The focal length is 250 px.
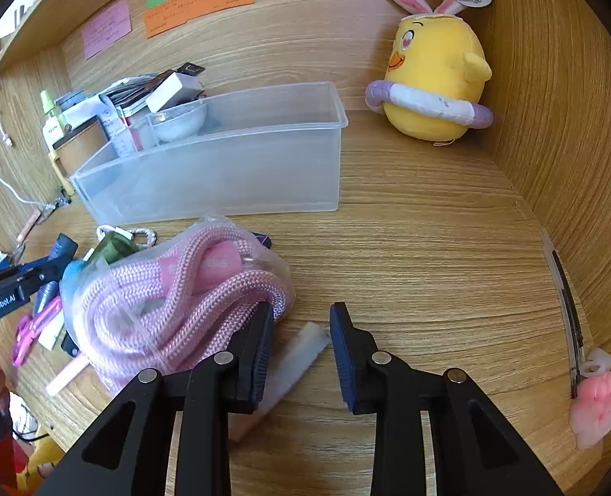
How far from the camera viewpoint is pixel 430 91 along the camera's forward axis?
7.57 inches

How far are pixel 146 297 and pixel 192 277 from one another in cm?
2.4

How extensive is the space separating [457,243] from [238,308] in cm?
15.5

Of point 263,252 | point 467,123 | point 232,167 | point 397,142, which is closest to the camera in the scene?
point 263,252

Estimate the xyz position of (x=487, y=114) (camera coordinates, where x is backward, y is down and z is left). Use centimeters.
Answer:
(-18.9, -14.3, -19.7)

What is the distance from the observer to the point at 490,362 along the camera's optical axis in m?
0.10

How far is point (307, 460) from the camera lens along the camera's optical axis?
83mm

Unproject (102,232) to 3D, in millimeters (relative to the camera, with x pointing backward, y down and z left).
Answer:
(-187, -16, 198)

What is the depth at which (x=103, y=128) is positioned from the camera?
0.29 metres

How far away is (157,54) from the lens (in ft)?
0.96

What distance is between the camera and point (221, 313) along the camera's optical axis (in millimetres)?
104

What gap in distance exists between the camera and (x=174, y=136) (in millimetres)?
293

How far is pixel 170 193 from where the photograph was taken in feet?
0.60

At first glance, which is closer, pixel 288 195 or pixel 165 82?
pixel 288 195

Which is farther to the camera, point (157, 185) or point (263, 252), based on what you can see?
point (157, 185)

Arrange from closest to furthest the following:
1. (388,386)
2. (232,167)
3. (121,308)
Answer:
(388,386) < (121,308) < (232,167)

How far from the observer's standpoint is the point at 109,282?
0.286 feet

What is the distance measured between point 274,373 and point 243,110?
28.7cm

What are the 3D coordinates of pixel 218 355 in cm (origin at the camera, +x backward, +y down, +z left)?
(-7.5, 3.6, 2.9)

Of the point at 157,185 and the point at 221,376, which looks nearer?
the point at 221,376

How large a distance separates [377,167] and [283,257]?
0.469 feet

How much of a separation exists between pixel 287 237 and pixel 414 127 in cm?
20.0
